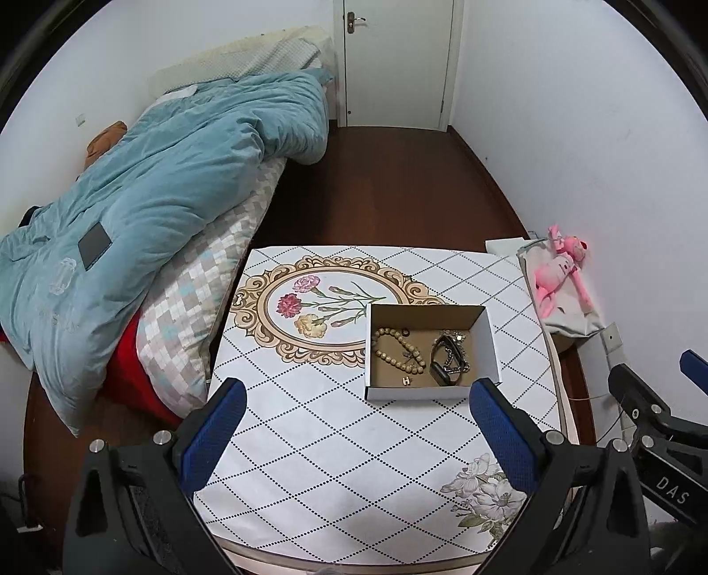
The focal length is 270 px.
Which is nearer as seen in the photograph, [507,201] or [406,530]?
[406,530]

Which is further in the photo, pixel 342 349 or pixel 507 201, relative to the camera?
pixel 507 201

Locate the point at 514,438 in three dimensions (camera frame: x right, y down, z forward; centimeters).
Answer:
(5.1, 4.5, 6.9)

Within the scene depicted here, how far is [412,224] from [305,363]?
983mm

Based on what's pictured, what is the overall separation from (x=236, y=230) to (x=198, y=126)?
670mm

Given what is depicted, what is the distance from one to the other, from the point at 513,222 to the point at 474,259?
0.937 metres

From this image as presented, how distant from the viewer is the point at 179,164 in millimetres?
440

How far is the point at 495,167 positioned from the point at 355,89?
1.210 metres

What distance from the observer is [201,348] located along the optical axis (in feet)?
1.392

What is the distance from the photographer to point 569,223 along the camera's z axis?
2.489 ft

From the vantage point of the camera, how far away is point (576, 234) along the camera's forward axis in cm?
72.7

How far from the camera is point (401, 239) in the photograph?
114.8 centimetres

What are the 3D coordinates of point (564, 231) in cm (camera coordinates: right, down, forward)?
(80.4, -26.4, 79.9)

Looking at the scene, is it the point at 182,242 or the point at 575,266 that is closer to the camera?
the point at 182,242

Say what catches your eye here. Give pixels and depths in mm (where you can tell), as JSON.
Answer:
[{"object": "small white cardboard box", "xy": [489, 350], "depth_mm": 342}, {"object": "patterned table", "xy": [332, 447], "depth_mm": 325}, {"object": "beige bead bracelet", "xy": [395, 352]}, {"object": "blue duvet", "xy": [146, 212], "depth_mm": 368}, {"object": "white door", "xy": [394, 62]}, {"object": "dark band", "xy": [440, 367]}]

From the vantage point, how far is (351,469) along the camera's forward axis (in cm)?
30.8

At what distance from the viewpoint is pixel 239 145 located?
500 mm

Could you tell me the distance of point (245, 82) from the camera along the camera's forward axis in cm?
111.0
